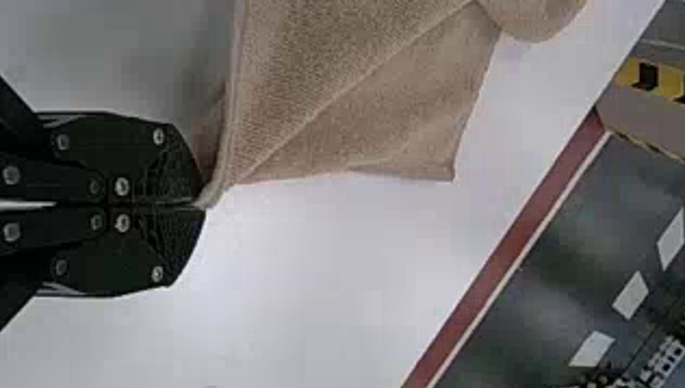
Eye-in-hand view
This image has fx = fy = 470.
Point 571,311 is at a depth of 4600 mm.
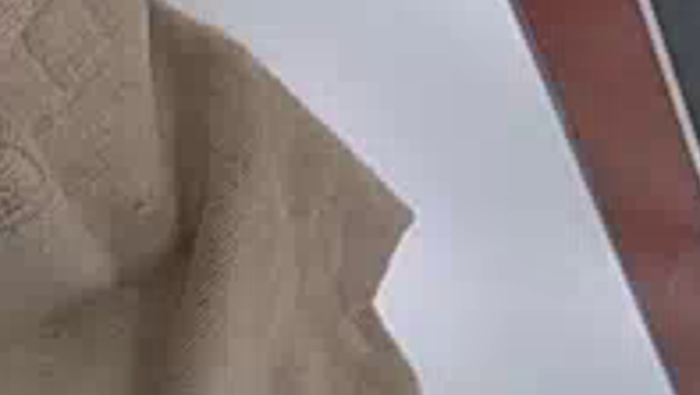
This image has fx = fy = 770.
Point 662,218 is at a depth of 3121 mm.
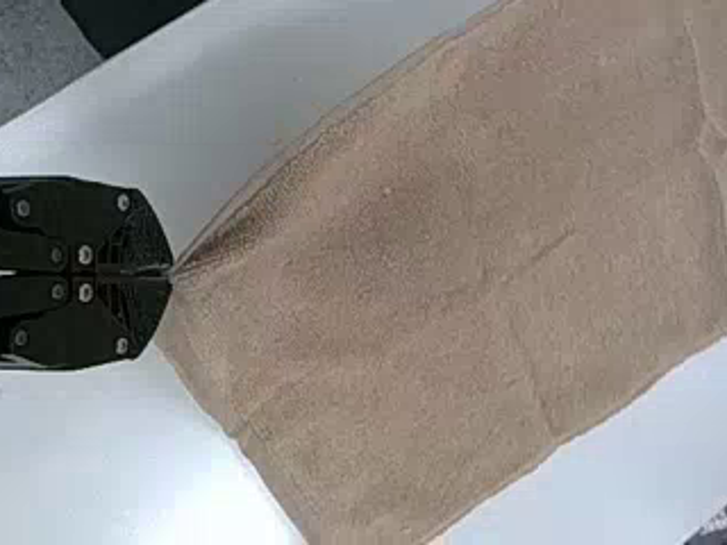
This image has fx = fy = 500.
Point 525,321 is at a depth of 357 mm.
